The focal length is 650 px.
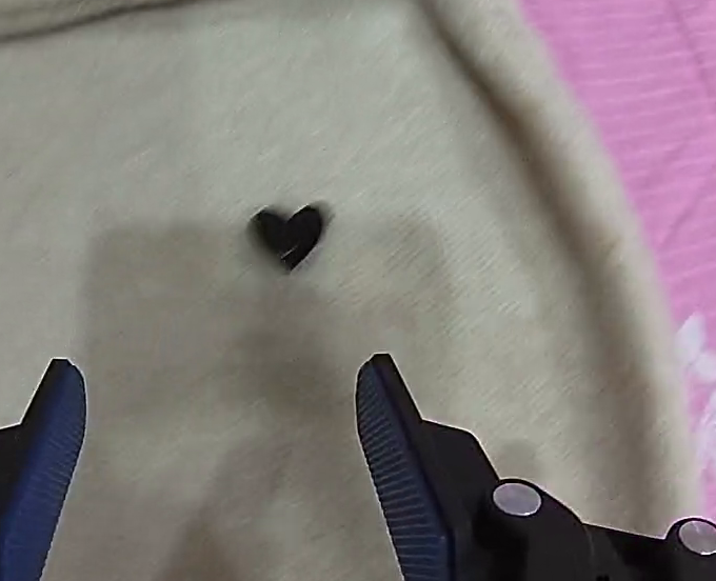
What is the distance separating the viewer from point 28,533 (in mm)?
78

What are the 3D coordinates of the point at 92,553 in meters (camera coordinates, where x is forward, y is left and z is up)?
(0.138, 0.060, -0.065)

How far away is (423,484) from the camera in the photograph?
0.091 m

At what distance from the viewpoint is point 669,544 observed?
8.0 centimetres

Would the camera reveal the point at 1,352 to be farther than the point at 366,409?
Yes

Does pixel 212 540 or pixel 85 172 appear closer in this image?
pixel 212 540

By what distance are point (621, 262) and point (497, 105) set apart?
56mm

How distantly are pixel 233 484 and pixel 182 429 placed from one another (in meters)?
0.018

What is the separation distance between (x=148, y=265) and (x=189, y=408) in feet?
0.128

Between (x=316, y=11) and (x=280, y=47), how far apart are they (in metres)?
0.018

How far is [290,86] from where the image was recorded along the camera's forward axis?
17.9 centimetres

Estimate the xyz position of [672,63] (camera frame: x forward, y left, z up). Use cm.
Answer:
(19.6, -11.1, 7.2)

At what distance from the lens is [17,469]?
0.269 feet

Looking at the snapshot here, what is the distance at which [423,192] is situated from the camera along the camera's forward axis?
16.8 cm

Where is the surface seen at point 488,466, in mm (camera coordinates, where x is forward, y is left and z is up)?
(95, -20, -27)

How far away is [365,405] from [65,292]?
0.289 ft

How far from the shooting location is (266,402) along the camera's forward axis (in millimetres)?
151

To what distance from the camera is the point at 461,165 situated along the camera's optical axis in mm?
171

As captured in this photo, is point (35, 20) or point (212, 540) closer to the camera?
point (212, 540)

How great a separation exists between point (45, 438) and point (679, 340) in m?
0.157

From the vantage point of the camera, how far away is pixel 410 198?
0.168 m

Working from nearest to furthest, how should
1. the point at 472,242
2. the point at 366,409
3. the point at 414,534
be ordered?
the point at 414,534
the point at 366,409
the point at 472,242

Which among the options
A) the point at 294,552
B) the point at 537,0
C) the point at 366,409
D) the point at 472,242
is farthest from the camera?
the point at 537,0
